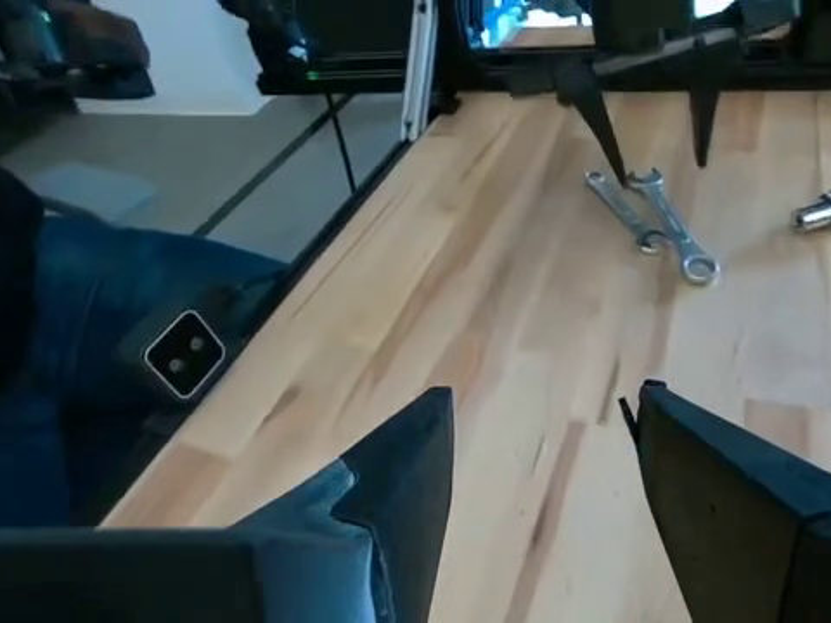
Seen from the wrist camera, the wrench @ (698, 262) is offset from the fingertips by 0.124 m to the right.
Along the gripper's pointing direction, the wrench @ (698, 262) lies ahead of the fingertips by 0.264 m.
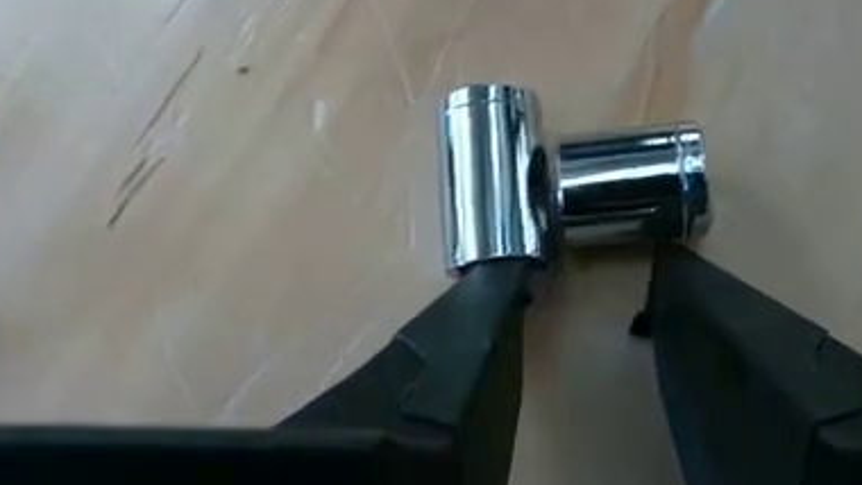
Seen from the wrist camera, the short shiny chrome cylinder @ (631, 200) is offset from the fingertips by 0.004 m to the right.
